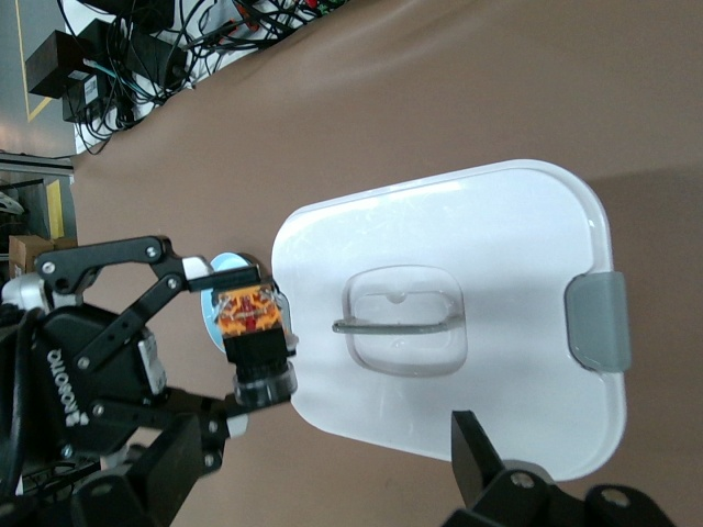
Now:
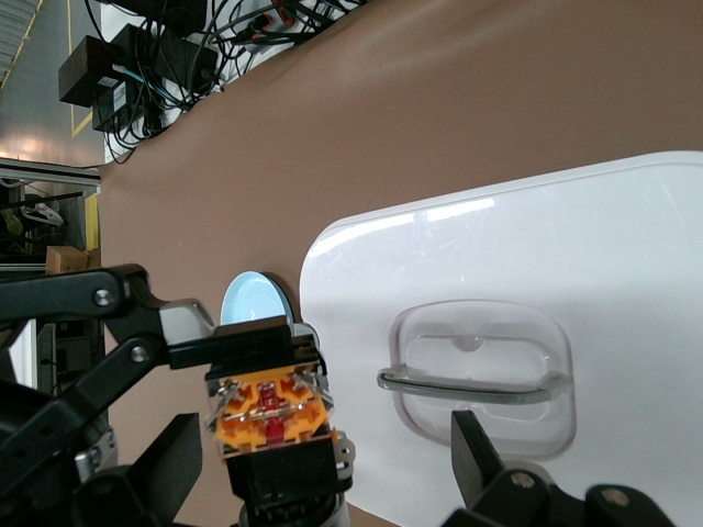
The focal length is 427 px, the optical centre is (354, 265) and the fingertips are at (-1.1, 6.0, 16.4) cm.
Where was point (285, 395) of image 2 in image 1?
[255, 303]
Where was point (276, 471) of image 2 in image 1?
[252, 345]
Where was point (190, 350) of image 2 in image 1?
[200, 282]
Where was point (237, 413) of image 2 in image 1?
[229, 314]
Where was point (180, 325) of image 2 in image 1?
[194, 268]
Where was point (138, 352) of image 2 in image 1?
[172, 282]
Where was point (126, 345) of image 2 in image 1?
[165, 278]
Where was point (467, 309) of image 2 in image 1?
[396, 272]
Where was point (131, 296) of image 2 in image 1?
[166, 252]
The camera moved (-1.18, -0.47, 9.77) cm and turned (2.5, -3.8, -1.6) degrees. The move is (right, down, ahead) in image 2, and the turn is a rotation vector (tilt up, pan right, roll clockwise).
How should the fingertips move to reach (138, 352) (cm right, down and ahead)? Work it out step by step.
Match in image 1: (172, 282)
Lens distortion: small
Without the rotation = (172, 282) rotated by (-2.5, 3.8, 1.6) degrees = (204, 295)
Shift in x = 204 - 138 = 66 px
Pixels from centre = 204 - 354 = -150 px
Depth = (focal length * move right - pixels from centre * move ahead) / shift = (427 * (-1.18) - (-150) * 9.77) / 66 = (-503.86 - (-1465.5)) / 66 = 961.64 / 66 = 14.6 cm
Right of the camera = (x - centre x) * depth / focal length = (138 - 354) * 14.6 / 427 = -7.4 cm
Down from the camera = (y - centre y) * depth / focal length = (352 - 265) * 14.6 / 427 = 3.0 cm
From the fingertips = (right, down, depth) - fingertips = (-7.4, 3.0, 14.6) - (-1.1, 6.0, 16.4) = (-6.3, -3.0, -1.8) cm
Between the fingers? no
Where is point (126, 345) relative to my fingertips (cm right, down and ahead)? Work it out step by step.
Match in image 1: (165, 278)
Lens distortion: small
Without the rotation = (165, 278) rotated by (-2.5, 3.8, 1.6) degrees = (197, 291)
Shift in x = 197 - 126 = 71 px
Pixels from centre = 197 - 354 = -157 px
Depth = (focal length * move right - pixels from centre * move ahead) / shift = (427 * (-1.18) - (-157) * 9.77) / 71 = (-503.86 - (-1533.89)) / 71 = 1030.03 / 71 = 14.5 cm
Right of the camera = (x - centre x) * depth / focal length = (126 - 354) * 14.5 / 427 = -7.7 cm
Down from the camera = (y - centre y) * depth / focal length = (345 - 265) * 14.5 / 427 = 2.7 cm
From the fingertips = (right, down, depth) - fingertips = (-7.7, 2.7, 14.5) - (-1.1, 6.0, 16.4) = (-6.6, -3.3, -1.9) cm
Between the fingers? no
